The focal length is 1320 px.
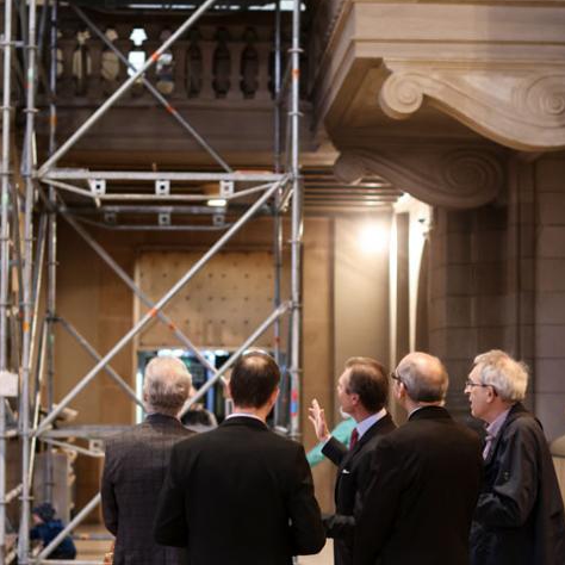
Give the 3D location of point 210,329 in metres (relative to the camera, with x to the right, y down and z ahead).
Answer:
(-0.89, 0.58, 16.39)

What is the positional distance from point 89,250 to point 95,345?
1.15 m

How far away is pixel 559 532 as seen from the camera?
17.0ft

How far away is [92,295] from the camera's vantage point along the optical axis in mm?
16111

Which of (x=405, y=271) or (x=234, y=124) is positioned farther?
(x=405, y=271)

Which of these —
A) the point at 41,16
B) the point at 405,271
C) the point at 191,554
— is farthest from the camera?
the point at 405,271

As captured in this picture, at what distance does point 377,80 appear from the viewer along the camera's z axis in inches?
382

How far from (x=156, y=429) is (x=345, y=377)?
83 centimetres

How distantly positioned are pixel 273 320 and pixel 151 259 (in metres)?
6.19

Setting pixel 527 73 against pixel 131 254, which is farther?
pixel 131 254

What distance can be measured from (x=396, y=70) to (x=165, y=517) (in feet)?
17.0

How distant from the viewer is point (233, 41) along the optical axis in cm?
1209

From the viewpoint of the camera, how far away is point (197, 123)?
39.3 feet

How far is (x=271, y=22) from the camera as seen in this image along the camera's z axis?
39.8 ft

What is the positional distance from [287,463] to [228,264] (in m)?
12.1

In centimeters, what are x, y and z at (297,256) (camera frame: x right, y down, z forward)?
(11, -19, 1006)

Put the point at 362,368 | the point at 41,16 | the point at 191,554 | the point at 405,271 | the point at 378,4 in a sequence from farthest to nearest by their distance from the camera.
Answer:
1. the point at 405,271
2. the point at 41,16
3. the point at 378,4
4. the point at 362,368
5. the point at 191,554

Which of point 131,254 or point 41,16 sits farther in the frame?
point 131,254

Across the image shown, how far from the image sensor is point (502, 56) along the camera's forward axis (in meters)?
9.08

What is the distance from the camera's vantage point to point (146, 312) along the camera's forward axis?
53.6 ft

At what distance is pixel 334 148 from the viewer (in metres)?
11.9

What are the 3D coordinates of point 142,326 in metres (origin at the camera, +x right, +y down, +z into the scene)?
(-1.07, 0.33, 10.07)

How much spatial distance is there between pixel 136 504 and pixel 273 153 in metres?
7.08
